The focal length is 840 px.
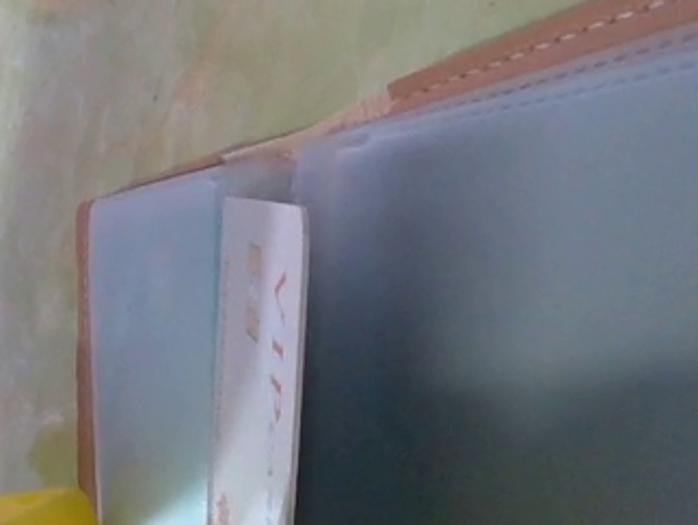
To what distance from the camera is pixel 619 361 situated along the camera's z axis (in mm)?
84

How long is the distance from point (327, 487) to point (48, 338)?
13.1 cm

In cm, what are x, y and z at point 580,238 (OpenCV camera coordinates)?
(2.3, -0.2, 8.9)

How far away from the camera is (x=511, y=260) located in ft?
0.314

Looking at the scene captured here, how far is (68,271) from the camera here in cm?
21.2

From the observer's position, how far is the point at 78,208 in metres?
0.210

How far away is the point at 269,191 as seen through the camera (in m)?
0.135

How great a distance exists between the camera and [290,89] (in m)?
0.137

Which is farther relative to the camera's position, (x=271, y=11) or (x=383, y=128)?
(x=271, y=11)

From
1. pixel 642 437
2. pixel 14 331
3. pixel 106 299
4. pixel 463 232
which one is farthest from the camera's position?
pixel 14 331

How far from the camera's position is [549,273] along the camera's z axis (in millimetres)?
91

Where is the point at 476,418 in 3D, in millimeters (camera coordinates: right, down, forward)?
(14, 18, 97)

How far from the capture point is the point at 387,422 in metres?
0.107

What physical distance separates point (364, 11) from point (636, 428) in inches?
2.78

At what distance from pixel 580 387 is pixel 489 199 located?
0.96 inches

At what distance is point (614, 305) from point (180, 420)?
0.080 meters

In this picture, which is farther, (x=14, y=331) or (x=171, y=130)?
(x=14, y=331)
